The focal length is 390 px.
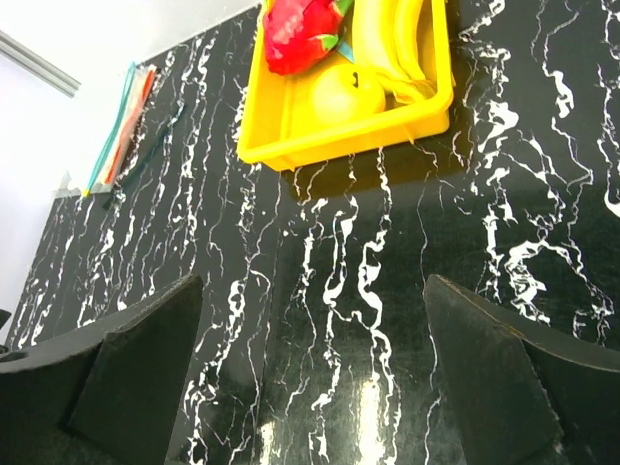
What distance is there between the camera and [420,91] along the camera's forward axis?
0.38 m

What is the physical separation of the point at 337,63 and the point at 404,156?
0.606 feet

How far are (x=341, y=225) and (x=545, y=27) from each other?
0.29 meters

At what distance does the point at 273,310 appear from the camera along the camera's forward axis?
43.5 centimetres

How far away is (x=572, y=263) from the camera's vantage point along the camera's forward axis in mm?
304

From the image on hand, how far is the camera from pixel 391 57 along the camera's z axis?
1.337ft

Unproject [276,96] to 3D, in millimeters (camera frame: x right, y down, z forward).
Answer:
(-45, -182, 525)

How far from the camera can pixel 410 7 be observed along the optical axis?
411 mm

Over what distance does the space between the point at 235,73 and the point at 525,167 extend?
0.47m

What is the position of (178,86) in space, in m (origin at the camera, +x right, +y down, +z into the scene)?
(-0.241, -0.268, 0.720)

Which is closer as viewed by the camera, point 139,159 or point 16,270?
point 139,159

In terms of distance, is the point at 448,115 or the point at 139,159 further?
the point at 139,159

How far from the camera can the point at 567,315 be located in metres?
0.29

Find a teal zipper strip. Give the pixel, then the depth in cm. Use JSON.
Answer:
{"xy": [114, 131], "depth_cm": 74.5}

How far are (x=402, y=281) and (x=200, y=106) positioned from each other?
471 mm

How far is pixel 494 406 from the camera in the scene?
9.1cm

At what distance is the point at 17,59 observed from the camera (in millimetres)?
819

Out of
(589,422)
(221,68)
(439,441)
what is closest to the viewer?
(589,422)
